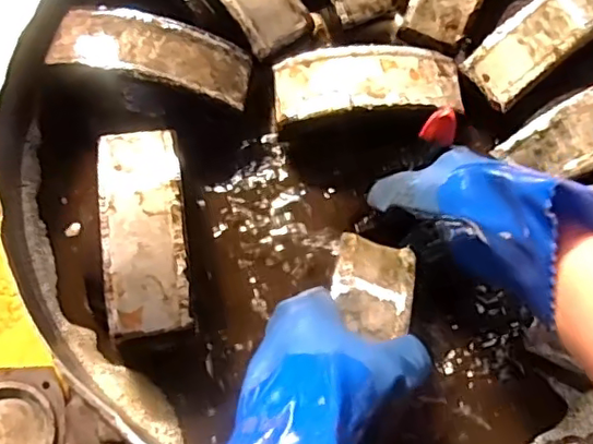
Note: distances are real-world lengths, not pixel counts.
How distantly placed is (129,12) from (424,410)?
0.396 meters

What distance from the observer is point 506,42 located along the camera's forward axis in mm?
547

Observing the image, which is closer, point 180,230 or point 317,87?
point 180,230

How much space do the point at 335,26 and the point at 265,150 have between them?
0.424 ft

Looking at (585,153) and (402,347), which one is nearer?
(402,347)

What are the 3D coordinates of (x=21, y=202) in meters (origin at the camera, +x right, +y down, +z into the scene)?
(-0.224, -0.017, 0.525)

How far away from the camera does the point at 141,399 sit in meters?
0.494

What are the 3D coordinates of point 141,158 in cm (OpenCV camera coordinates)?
(-11.9, -4.9, 49.3)

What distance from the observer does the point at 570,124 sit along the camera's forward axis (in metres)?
0.518

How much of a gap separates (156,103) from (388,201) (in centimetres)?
20.7

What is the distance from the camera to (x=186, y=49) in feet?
1.707

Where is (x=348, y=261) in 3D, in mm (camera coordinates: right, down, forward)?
(39, 29, 480)

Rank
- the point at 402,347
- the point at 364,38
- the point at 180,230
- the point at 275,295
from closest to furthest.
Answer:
the point at 402,347 < the point at 180,230 < the point at 275,295 < the point at 364,38

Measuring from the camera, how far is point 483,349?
1.712 feet

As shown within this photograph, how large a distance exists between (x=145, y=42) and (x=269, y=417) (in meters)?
0.313

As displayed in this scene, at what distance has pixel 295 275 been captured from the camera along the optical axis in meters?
0.521

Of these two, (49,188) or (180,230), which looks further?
(49,188)

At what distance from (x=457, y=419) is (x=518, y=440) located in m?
0.048

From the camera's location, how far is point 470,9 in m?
0.554

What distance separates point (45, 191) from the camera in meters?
0.540

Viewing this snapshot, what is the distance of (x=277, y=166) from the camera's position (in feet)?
1.823

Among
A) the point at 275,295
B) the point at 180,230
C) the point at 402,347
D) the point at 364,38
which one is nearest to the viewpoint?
the point at 402,347

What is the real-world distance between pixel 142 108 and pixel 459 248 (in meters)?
0.277
